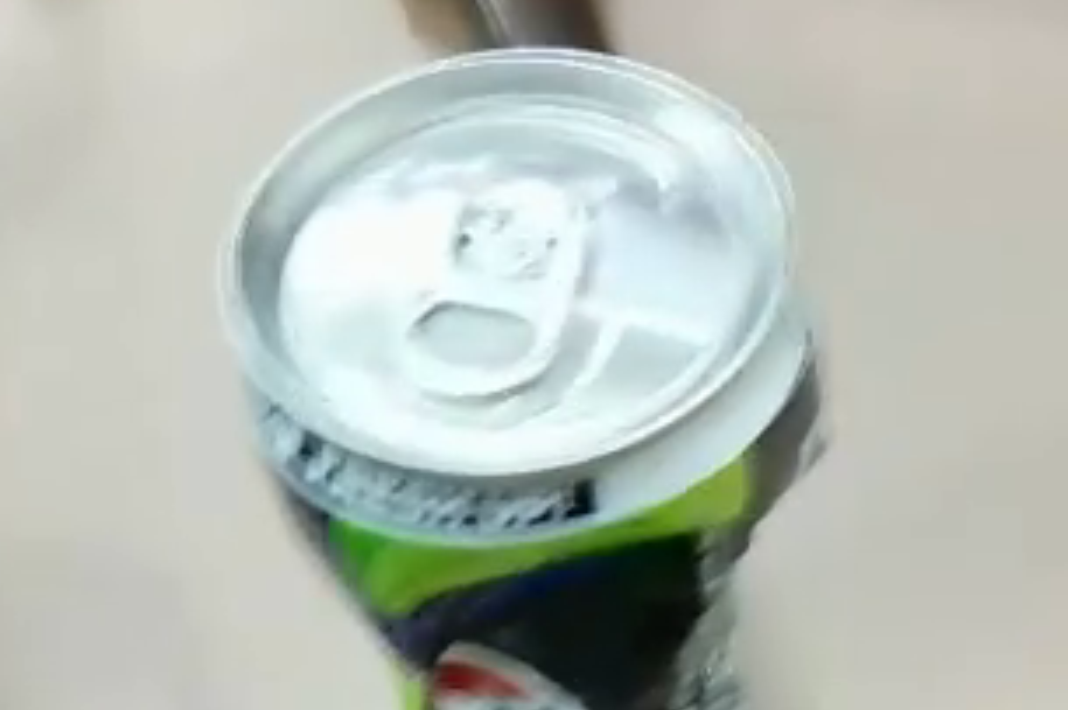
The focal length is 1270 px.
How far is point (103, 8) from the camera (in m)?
0.340
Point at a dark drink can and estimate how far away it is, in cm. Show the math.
Pixel: (519, 320)
Opposite edges: (314, 541), (817, 403)
Span in pixels = sqrt((817 - 314)^2 + (541 - 403)^2) = 522 px
Physical span: about 5.0 cm
Distance = focal length * physical span / span in pixels = 1270 * 5.0 / 522 = 12.2 cm
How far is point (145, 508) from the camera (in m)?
0.263
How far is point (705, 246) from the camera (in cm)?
11.7
